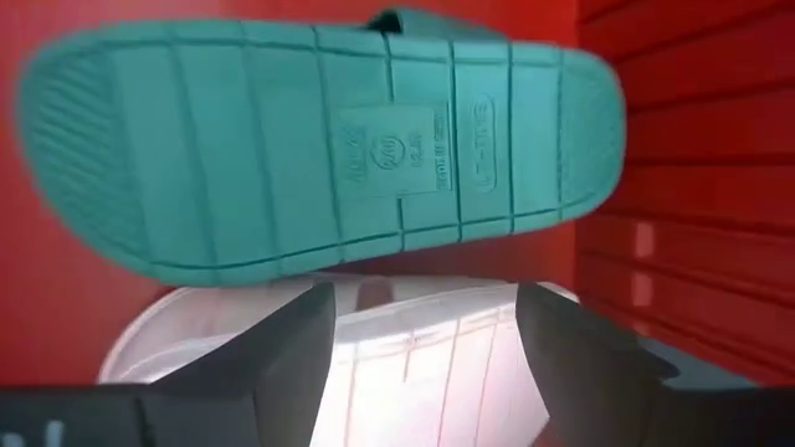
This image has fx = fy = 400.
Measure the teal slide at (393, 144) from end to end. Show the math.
Physical size ≈ 25.0 cm
Opposite edges: (29, 159), (624, 136)
Size in the image = √((624 - 29)² + (159 - 136)²) = 595 px
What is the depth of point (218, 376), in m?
0.058
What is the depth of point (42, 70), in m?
0.142
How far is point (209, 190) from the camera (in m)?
0.150
